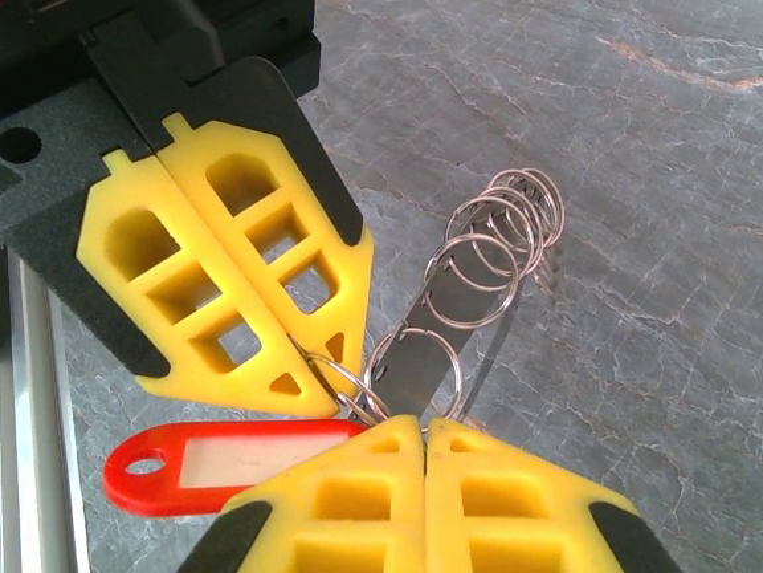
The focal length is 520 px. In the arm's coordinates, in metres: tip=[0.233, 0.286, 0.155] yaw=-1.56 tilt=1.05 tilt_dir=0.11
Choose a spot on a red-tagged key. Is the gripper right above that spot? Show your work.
Red-tagged key: at (202, 463)
Spot straight below the gripper: (493, 527)
Error right in the image ≈ -0.041 m
Error up in the image ≈ -0.003 m
Image right, in the arm's axes = (cos(yaw), sin(yaw)) = (cos(-1.56), sin(-1.56)) = (0.011, -1.000)
Image up, in the arm's axes = (-sin(yaw), cos(yaw)) = (1.000, 0.011)
Move = error right × image right + error up × image up = -0.041 × (0.011, -1.000) + (-0.003) × (1.000, 0.011) = (-0.003, 0.041) m
Target = tip + move = (0.233, 0.286) + (-0.003, 0.041) = (0.230, 0.327) m
Length of the move = √((-0.003)² + 0.041²) = 0.041 m
Lined up (within 0.02 m)? 0.041 ≥ 0.02, so no
